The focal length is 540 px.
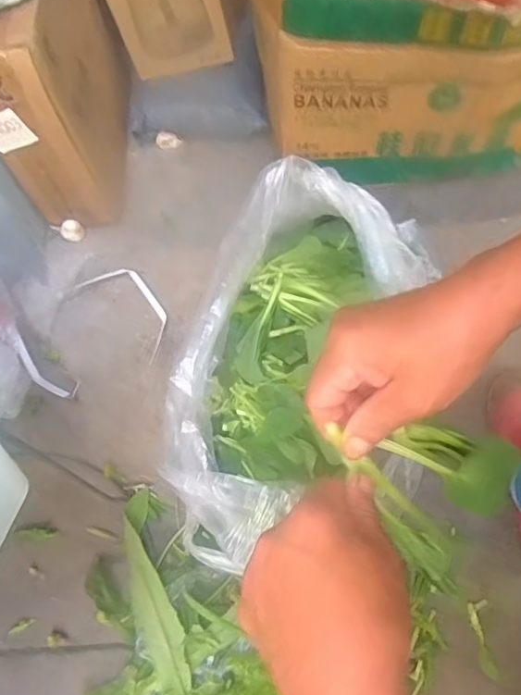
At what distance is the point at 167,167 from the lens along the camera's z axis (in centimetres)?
83.9

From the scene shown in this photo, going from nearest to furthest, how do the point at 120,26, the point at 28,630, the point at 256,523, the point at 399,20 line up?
the point at 256,523 → the point at 399,20 → the point at 28,630 → the point at 120,26

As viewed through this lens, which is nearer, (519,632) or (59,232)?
(519,632)

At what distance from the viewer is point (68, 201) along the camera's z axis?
760 millimetres

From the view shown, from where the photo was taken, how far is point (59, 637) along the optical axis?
59.6 centimetres

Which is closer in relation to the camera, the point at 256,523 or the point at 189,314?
the point at 256,523

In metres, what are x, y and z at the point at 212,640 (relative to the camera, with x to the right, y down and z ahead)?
(-0.050, 0.309, 0.545)

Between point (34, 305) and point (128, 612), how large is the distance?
1.432ft

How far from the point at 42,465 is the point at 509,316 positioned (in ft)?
2.024

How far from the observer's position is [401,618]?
0.697 feet

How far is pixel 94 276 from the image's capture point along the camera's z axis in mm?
760

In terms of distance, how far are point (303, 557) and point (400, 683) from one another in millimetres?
62

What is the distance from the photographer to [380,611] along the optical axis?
0.210m

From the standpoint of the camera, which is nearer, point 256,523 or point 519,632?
point 256,523

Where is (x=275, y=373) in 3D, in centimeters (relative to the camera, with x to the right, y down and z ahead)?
(1.8, 3.2, 59.4)

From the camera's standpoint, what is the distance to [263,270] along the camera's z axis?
636 mm

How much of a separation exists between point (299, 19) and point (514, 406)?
45.2cm

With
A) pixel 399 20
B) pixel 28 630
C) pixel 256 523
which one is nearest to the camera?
pixel 256 523

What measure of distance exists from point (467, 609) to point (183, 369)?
1.321 feet

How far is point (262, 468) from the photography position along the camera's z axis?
0.570 metres

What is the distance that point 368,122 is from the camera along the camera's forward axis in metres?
0.659

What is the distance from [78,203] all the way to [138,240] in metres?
0.085

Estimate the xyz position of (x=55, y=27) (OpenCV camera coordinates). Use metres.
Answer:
(-0.217, -0.340, 0.661)
